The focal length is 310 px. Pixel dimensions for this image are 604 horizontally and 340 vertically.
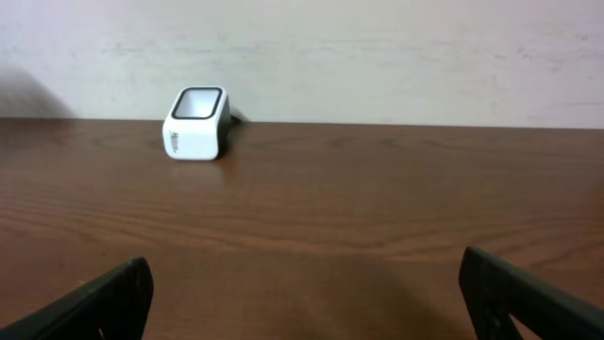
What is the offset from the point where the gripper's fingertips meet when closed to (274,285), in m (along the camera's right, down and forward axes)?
(-0.023, 0.074, 0.191)

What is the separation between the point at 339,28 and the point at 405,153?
0.24m

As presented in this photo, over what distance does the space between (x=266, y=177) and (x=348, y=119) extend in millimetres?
235

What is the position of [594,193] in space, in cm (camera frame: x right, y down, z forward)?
(38.3, 3.2, 39.5)

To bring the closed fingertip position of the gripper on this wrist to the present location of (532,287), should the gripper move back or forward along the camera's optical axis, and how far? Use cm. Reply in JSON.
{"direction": "back", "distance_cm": 2.8}

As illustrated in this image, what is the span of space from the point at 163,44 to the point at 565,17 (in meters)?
0.67

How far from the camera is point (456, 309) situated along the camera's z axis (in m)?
0.26

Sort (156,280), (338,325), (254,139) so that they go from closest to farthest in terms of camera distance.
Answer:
(338,325) → (156,280) → (254,139)

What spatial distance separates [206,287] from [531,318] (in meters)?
0.27

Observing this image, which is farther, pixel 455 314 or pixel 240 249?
pixel 240 249

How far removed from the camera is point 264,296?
276 millimetres

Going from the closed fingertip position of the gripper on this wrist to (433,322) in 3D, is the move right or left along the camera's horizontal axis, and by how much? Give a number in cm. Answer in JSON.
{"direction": "right", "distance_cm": 11.1}

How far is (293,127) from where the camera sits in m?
0.59

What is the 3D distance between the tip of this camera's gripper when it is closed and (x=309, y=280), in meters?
0.21

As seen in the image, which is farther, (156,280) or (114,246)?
(114,246)

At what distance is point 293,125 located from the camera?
0.60m

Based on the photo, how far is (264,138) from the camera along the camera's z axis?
55.5 centimetres

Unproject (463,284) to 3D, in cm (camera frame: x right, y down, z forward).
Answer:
(5.1, 3.6, 9.4)

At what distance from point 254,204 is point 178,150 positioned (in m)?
0.18

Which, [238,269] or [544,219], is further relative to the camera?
[544,219]

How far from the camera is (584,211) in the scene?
0.37 meters

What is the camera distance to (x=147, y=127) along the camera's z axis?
0.61 meters

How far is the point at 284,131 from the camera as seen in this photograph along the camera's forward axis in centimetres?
57.7

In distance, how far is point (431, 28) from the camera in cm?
49.8

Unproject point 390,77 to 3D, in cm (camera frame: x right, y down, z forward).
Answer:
(16.3, -16.2, 54.6)

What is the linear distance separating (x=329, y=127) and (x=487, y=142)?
27.5 cm

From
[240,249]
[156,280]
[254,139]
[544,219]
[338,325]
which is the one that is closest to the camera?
[338,325]
